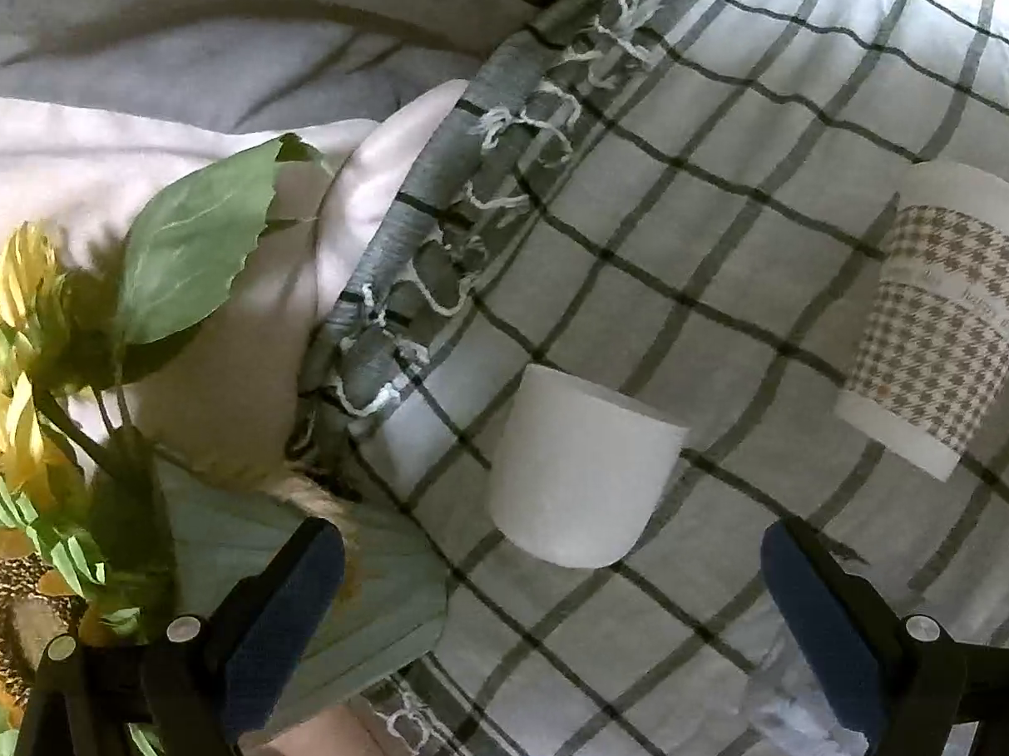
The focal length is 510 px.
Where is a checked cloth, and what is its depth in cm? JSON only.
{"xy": [652, 204], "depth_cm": 24.3}
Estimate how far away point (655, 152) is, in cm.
24.6
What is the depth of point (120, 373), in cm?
13.5
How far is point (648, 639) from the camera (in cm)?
20.2
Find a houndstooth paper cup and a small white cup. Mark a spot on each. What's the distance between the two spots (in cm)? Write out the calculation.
Houndstooth paper cup: pixel (976, 256), depth ≈ 11.2 cm
Small white cup: pixel (583, 463), depth ≈ 17.1 cm
Gap across the image ≈ 13.5 cm
Depth gap = 17.1 - 11.2 = 5.9 cm
Distance = √(gap across the image² + depth gap²) = √(13.5² + 5.9²) = 14.7 cm
